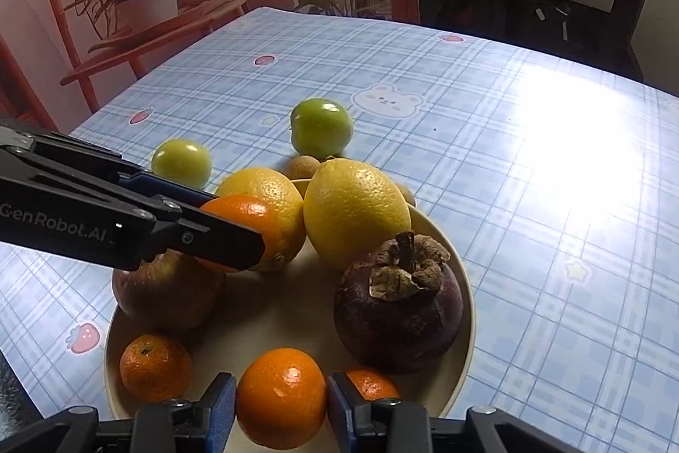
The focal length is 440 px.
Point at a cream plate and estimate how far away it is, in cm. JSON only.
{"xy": [263, 313], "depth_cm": 25.2}
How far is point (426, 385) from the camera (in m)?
0.19
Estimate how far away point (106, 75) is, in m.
0.89
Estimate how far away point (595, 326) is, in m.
0.19
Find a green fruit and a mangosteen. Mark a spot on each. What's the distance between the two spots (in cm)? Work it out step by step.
Green fruit: at (322, 125), depth ~ 30.6 cm
Mangosteen: at (397, 299), depth ~ 17.4 cm
Gap across the image ~ 12.1 cm
Depth gap = 30.6 - 17.4 = 13.2 cm
Total distance = sqrt(gap across the image**2 + depth gap**2) = sqrt(12.1**2 + 13.2**2) = 17.9 cm
